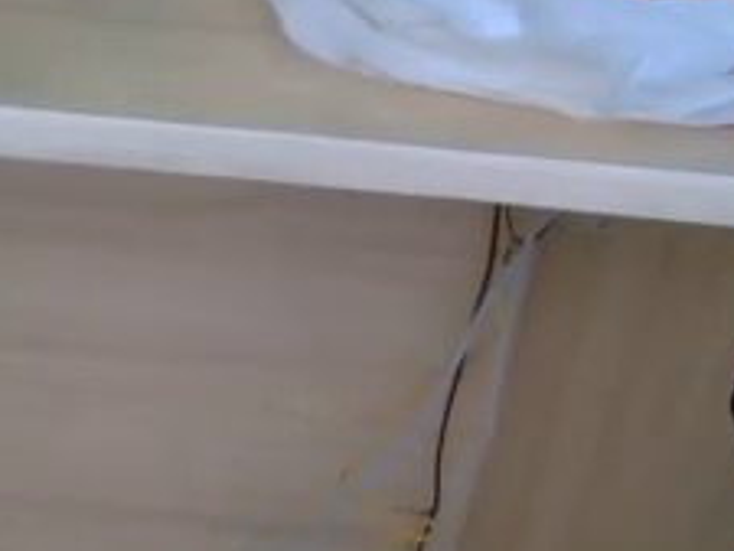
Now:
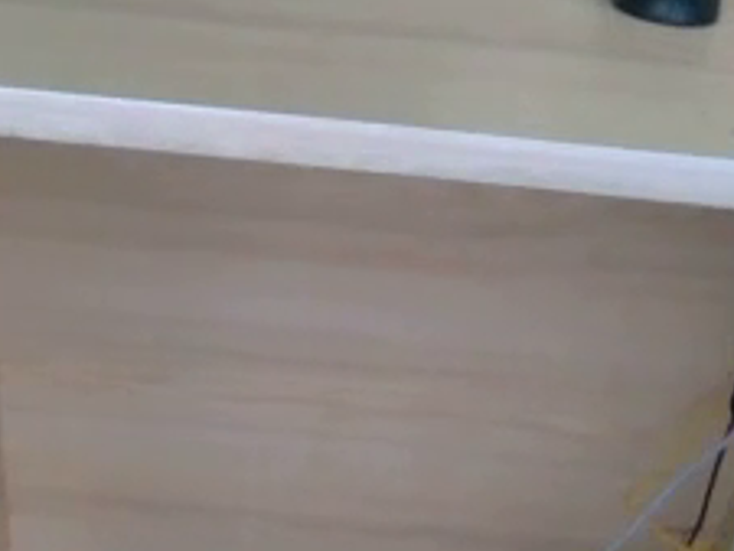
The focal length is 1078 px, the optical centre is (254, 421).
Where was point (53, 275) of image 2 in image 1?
out of view
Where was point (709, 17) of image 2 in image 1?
out of view
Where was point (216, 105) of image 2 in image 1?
out of view
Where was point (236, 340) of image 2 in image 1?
out of view
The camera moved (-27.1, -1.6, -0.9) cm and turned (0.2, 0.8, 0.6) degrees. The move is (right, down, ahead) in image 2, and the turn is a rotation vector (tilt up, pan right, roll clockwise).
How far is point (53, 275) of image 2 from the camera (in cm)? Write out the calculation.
In image 1: out of view, so can't triangulate
Estimated depth: about 92.5 cm
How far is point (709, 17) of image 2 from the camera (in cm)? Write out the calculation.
In image 1: out of view, so can't triangulate
Estimated depth: about 50.3 cm
